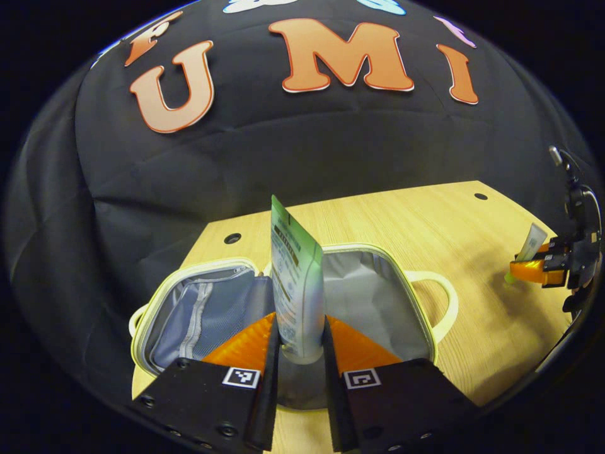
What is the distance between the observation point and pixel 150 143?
1.435 ft

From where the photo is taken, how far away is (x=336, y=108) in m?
0.446

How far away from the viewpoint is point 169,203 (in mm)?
586

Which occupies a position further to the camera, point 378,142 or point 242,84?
point 378,142

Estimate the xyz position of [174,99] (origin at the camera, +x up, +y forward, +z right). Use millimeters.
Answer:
(406, 364, -353)

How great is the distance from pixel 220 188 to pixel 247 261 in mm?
343

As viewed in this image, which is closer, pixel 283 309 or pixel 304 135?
pixel 283 309

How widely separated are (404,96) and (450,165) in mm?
342

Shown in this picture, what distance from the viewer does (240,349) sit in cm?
9.0

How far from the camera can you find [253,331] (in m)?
0.113

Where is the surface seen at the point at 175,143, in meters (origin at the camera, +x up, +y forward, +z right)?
(0.282, 0.461, -0.373)

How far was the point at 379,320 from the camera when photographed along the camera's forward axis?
26.5 centimetres

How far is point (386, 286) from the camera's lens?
0.309 metres

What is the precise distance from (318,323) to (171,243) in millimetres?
754

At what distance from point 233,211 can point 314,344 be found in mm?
613

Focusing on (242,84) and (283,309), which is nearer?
(283,309)

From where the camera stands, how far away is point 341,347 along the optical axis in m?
0.095
